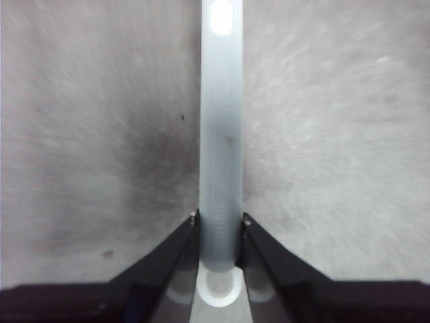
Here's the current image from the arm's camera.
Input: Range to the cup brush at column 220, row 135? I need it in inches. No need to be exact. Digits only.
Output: 5
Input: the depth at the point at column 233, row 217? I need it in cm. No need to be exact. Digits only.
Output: 12
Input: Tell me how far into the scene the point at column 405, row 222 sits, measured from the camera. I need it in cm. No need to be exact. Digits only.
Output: 28
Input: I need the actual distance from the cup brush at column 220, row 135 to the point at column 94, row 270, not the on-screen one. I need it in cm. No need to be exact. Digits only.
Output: 16
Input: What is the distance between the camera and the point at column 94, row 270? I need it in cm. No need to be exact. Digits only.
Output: 22
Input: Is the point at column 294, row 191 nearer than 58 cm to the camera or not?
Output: Yes
